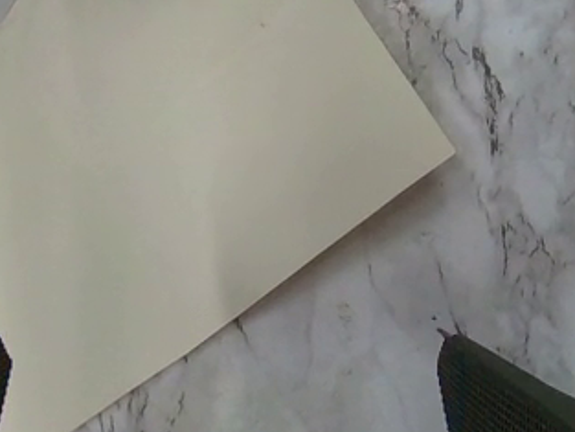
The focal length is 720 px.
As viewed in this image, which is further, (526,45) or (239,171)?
(239,171)

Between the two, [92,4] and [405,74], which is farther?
[92,4]

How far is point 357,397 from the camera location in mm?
213

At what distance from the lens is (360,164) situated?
213 mm

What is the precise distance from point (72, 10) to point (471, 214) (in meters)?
0.154

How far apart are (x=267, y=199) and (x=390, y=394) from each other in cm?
7.0

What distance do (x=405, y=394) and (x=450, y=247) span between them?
44 millimetres

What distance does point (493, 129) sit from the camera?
203 millimetres

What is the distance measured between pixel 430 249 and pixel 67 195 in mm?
128

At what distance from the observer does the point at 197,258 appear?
0.764 feet

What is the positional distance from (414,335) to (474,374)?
7.8 centimetres

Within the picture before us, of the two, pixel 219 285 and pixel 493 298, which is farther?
pixel 219 285

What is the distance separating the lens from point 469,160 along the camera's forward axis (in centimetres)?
20.5

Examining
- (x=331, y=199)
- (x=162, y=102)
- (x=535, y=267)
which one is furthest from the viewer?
(x=162, y=102)

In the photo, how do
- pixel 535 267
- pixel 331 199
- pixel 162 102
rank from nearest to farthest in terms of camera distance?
pixel 535 267 → pixel 331 199 → pixel 162 102

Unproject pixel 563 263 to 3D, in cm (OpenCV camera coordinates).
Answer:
(7.4, 1.3, 19.5)

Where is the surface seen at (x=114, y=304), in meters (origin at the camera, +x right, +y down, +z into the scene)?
(-0.059, 0.030, 0.243)

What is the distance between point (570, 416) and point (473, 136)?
11.5cm

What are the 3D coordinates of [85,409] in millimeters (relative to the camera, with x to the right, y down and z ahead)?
(-71, 68, 245)

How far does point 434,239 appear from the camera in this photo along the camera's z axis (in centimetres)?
20.7

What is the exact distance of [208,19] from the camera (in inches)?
9.19

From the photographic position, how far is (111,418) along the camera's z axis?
242 millimetres

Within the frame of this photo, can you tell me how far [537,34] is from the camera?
0.201 metres
